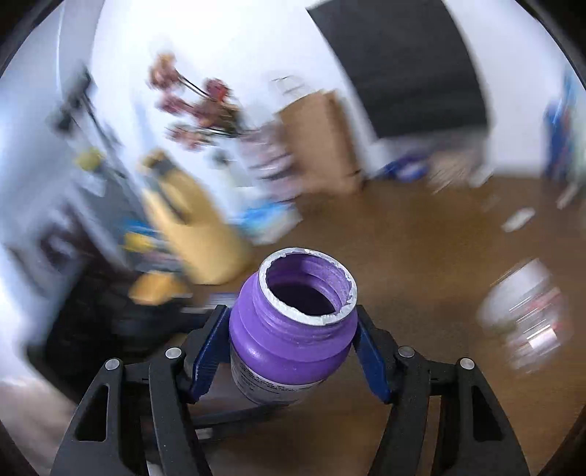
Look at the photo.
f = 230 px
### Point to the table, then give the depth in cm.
(421, 256), 28.0 centimeters

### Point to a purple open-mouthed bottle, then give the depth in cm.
(293, 330), 7.8 centimeters

